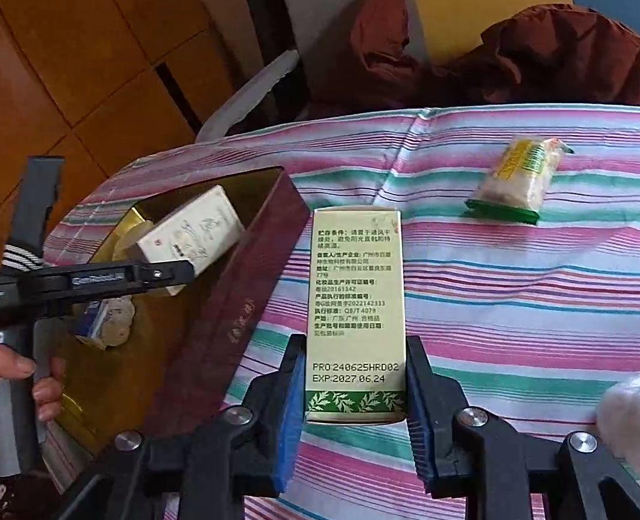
distance camera the pale green printed carton at pixel (356,302)
Answer:
4.3 inches, roughly.
Is the green-edged snack packet at pixel (519,179) located more distant from the camera compared to the point at (488,152)?
Answer:
Nope.
I'd like the distance from the camera to the striped tablecloth at pixel (567,261).
Answer:
Estimated at 8.1 inches.
Report the depth difference of the point at (429,96) with respect to the point at (528,44).
Answer:
Looks like 7.1 inches.
Distance, the striped tablecloth at pixel (567,261) to the dark red jacket at pixel (567,61)?
Answer:
~15.2 inches
Is the point at (299,46) farther from the camera than the dark red jacket at pixel (567,61), or is it the other way around?
Answer:
The more distant is the point at (299,46).
